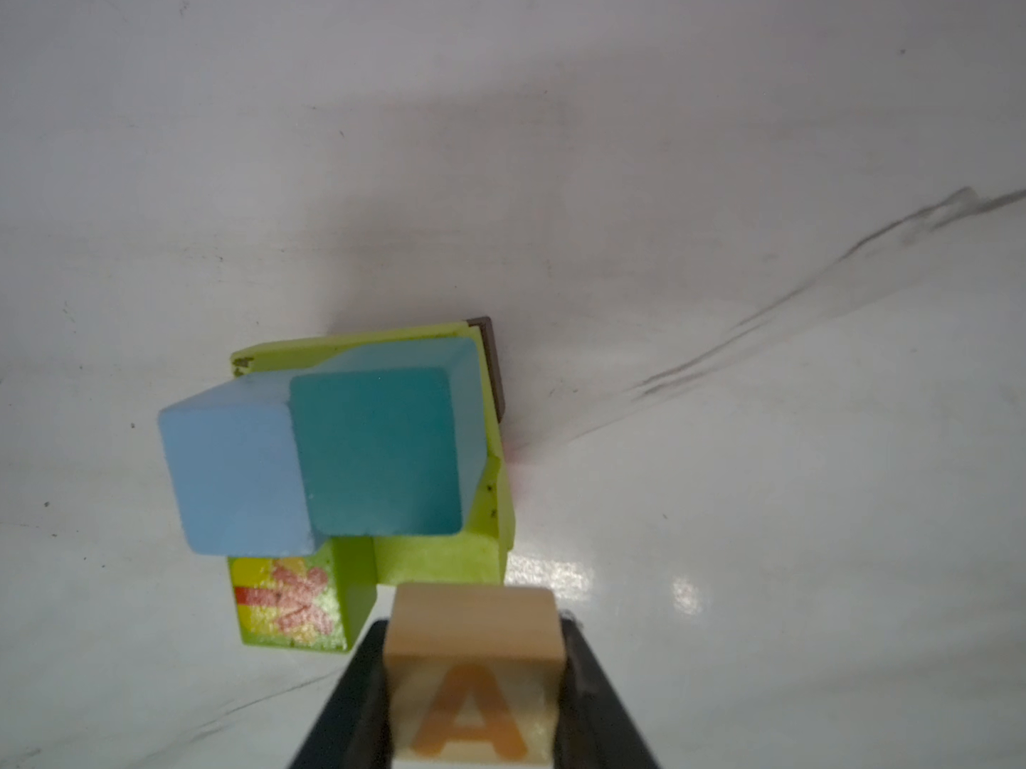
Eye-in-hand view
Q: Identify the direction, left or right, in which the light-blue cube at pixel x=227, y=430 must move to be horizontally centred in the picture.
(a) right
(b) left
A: (a)
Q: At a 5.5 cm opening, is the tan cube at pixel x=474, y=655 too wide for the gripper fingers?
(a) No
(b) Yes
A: (a)
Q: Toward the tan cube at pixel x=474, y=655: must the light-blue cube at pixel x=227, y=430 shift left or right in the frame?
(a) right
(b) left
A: (a)
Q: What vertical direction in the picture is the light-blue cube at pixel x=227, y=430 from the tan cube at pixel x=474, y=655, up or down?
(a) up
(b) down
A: (a)
